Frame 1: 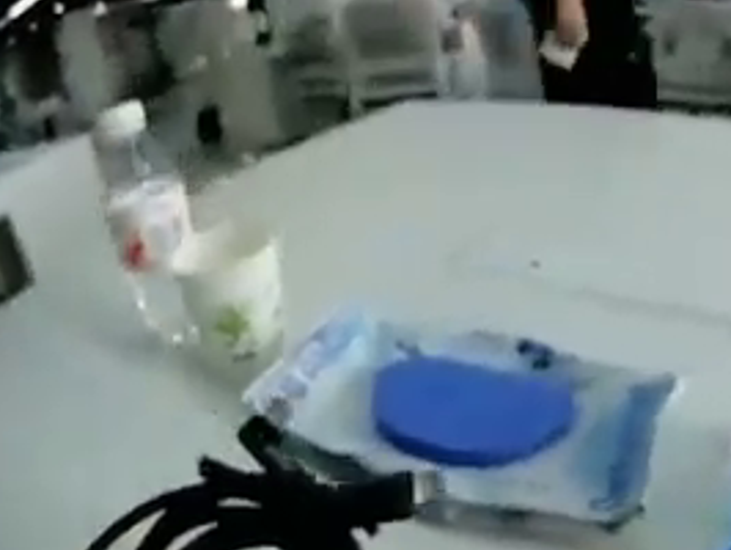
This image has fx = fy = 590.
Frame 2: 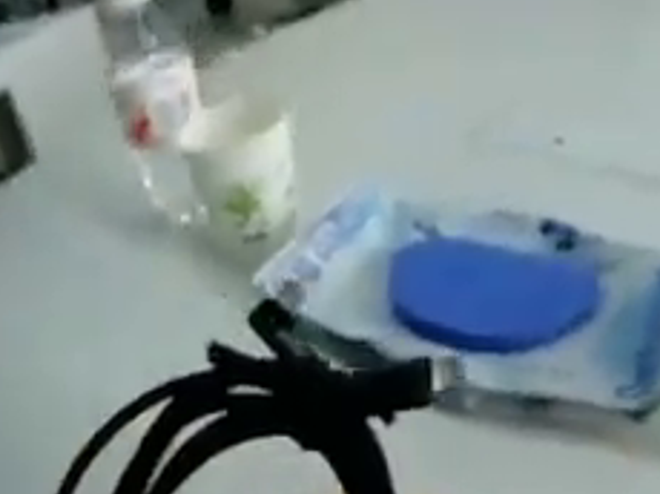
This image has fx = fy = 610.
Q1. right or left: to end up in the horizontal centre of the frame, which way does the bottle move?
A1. Right

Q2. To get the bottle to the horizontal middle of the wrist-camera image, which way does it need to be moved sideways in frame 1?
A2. Right

